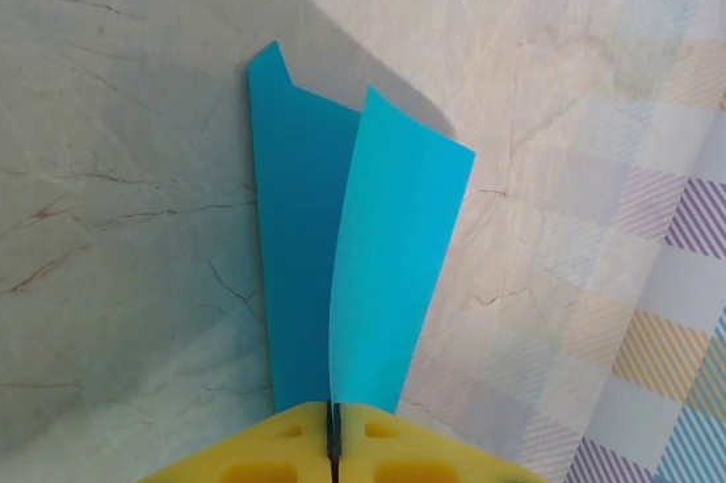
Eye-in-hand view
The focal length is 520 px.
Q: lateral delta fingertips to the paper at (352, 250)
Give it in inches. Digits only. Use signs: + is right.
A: 0.2
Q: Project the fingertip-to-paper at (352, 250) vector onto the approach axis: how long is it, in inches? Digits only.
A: 2.0
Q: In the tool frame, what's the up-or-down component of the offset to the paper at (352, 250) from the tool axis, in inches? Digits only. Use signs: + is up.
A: 0.4
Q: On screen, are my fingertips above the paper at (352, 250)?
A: no
